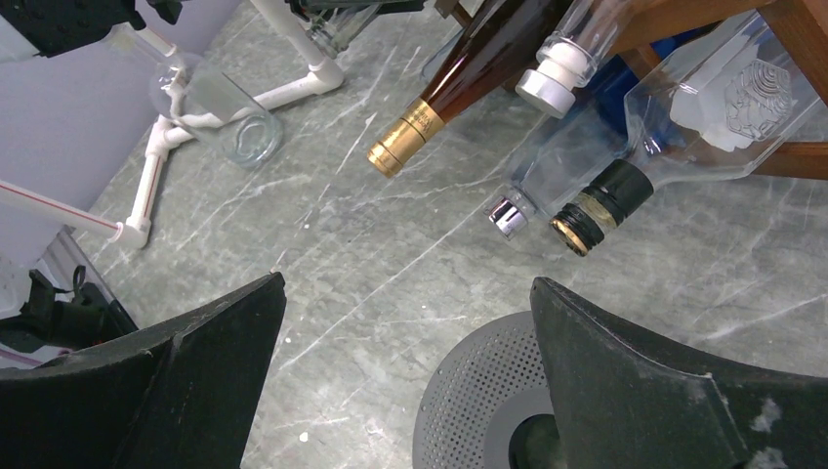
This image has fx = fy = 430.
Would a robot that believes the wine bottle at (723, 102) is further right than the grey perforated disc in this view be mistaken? no
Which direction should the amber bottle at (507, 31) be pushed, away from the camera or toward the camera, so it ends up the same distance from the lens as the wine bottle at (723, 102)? toward the camera
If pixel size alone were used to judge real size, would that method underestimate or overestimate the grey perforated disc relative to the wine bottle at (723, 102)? underestimate
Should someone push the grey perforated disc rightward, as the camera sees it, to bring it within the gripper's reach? no
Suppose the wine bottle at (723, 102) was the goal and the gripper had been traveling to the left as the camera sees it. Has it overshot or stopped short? overshot
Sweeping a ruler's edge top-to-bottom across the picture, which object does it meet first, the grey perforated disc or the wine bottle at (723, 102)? the wine bottle
